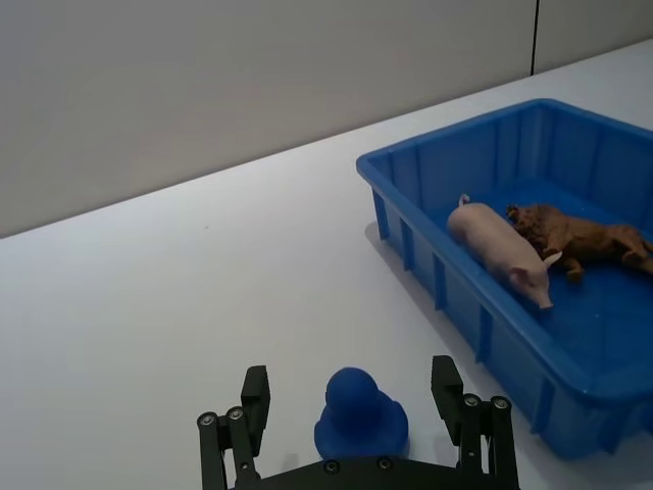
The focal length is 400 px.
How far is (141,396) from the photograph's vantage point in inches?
10.46

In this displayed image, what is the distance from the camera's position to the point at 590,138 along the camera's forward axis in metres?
0.299

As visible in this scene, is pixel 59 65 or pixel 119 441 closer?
pixel 119 441

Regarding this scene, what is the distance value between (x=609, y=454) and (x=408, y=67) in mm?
491

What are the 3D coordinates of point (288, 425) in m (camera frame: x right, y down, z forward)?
(-0.023, 0.107, 0.229)

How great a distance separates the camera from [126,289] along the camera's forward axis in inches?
14.30

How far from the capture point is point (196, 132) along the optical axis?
51.0 centimetres

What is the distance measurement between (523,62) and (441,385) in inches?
22.85

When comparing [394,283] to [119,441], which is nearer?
[119,441]

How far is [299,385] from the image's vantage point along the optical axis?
24.9 cm

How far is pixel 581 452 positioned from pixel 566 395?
0.062 m

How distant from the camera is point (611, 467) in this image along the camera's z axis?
180 mm

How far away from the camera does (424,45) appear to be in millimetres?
535

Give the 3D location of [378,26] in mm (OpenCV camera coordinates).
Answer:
(63, -269, 505)

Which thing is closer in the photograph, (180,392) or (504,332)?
(504,332)

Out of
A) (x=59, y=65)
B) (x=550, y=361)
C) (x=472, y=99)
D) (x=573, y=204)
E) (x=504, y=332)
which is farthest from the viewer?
(x=472, y=99)

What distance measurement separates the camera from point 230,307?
12.53 inches

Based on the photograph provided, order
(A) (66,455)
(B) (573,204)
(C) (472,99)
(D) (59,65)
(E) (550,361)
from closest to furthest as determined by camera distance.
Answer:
(E) (550,361)
(A) (66,455)
(B) (573,204)
(D) (59,65)
(C) (472,99)

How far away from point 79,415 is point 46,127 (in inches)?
13.91

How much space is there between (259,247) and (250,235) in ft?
0.086

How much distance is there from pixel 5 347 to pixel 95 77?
0.972 ft

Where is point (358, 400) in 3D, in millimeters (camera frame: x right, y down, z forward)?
(14, 72, 179)

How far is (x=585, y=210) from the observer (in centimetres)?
31.4
